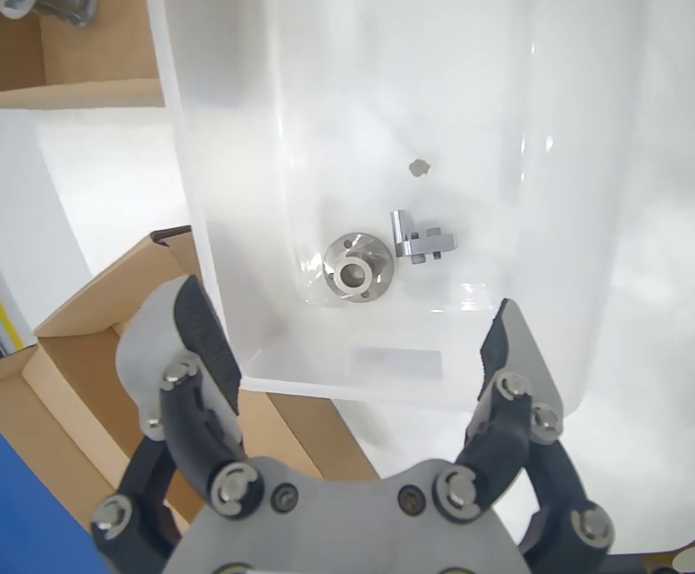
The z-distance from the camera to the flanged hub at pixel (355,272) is 23 centimetres.
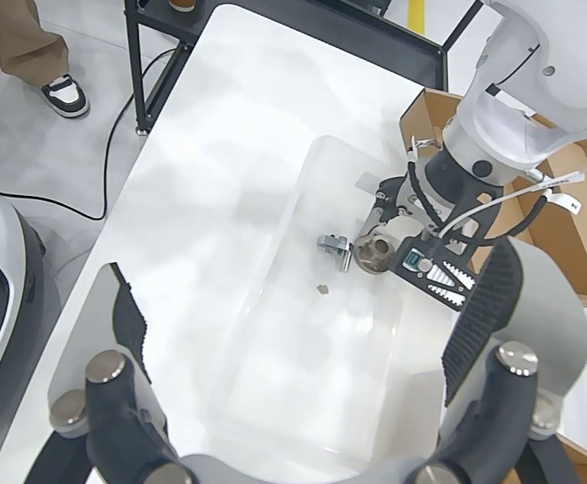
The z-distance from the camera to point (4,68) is 89 centimetres.
